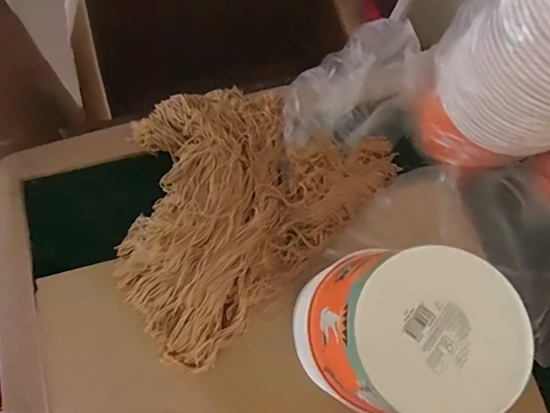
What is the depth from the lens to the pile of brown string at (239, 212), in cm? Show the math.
Edges: (382, 137), (166, 362)
True size across the view ~ 41.3 cm
Size in pixels = sqrt((382 - 166)**2 + (362 - 137)**2) = 312 px
Focal length ~ 450 px
Depth = focal length * true size / size in pixels = 450 * 41.3 / 312 = 59.6 cm
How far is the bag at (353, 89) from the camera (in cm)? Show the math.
Edges: (288, 85), (408, 85)
True size across the view ~ 16.5 cm
Size in pixels = 408 - 288 = 120 px
Depth = focal length * true size / size in pixels = 450 * 16.5 / 120 = 61.9 cm
